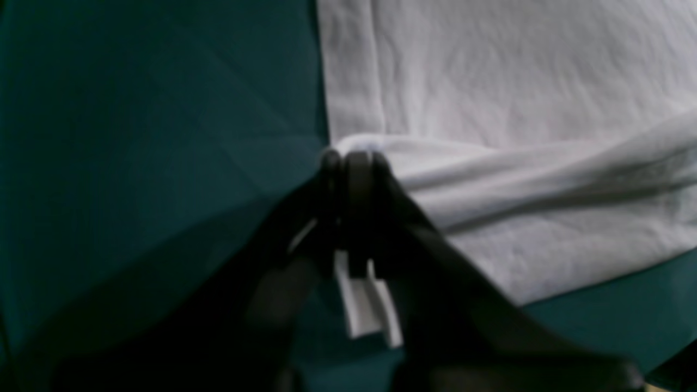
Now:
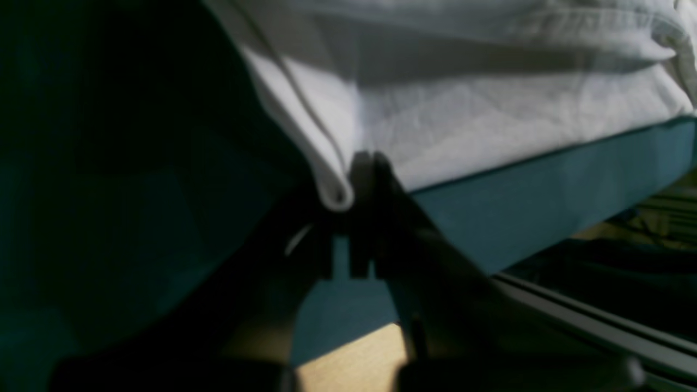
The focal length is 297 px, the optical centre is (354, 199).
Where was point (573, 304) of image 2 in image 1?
out of view
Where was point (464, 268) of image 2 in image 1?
on the gripper
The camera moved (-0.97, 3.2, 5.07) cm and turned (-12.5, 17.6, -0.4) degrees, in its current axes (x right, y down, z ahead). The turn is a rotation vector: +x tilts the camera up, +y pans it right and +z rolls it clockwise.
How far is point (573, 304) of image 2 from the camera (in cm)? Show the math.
In image 1: out of view, so can't triangulate
Estimated depth ≈ 28.2 cm
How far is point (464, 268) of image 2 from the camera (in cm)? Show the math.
In image 1: it moves with the camera, so can't triangulate
Estimated depth ≈ 6.3 cm
